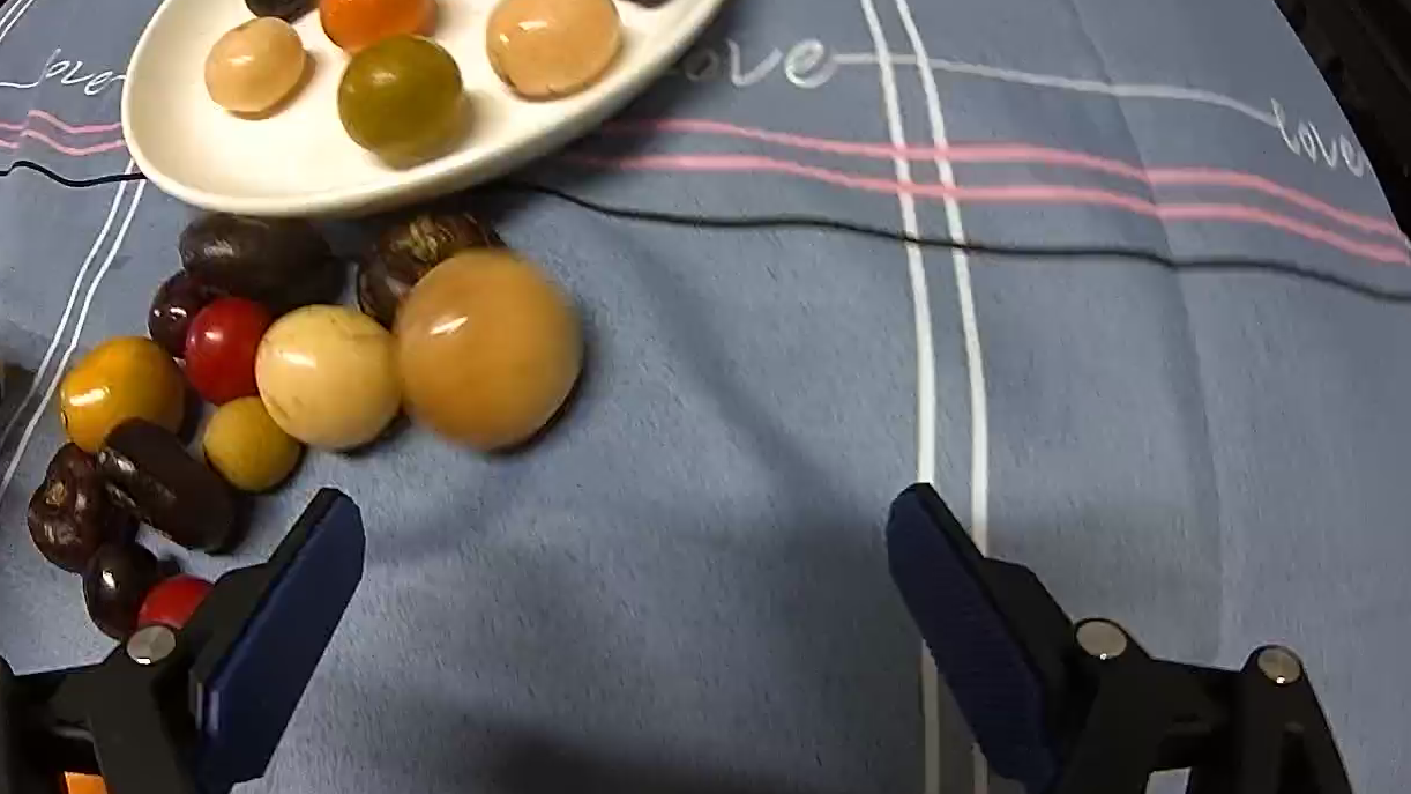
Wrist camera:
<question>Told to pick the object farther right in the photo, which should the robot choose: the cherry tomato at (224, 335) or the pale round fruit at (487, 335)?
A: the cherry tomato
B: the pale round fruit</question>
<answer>B</answer>
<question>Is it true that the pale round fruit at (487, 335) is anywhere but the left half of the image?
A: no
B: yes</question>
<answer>A</answer>
